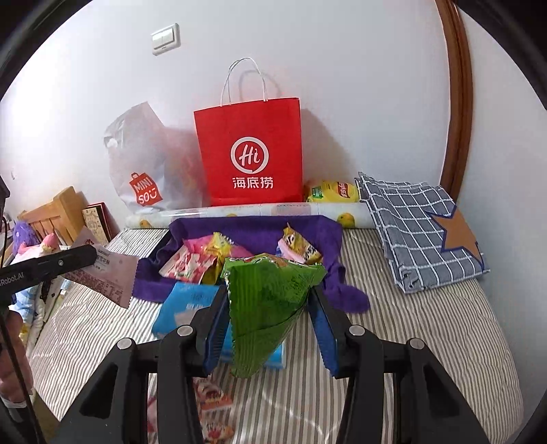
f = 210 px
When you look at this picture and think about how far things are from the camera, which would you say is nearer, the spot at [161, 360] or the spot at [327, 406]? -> spot at [161, 360]
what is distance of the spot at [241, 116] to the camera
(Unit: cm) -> 37.3
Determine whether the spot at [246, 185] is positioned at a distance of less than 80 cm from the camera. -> Yep
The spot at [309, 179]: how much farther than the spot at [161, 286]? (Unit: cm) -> 26.6
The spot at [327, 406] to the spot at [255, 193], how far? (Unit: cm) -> 43.4
